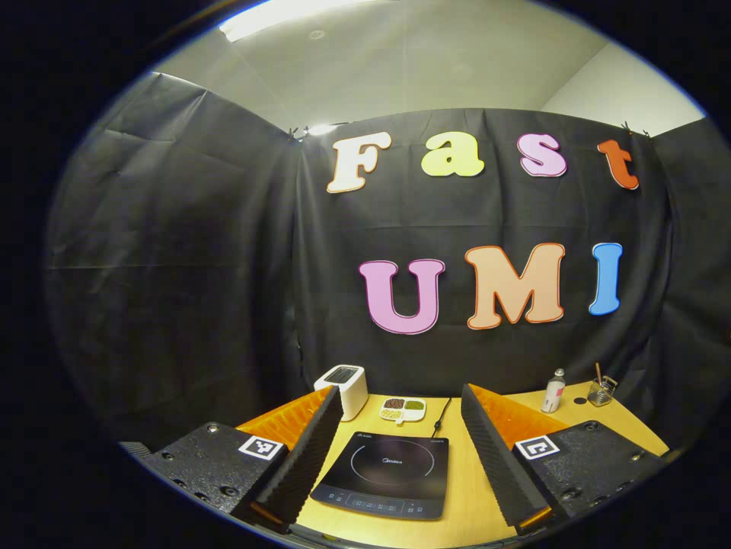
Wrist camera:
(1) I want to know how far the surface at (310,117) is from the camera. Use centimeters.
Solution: 96.8 centimeters
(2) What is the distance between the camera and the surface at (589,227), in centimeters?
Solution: 58.0 centimeters
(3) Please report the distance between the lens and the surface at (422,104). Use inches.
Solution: 32.1 inches
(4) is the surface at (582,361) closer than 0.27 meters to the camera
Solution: no
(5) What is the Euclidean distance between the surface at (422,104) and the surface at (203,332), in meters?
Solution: 1.275 meters
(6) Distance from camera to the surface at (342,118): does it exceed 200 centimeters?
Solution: no
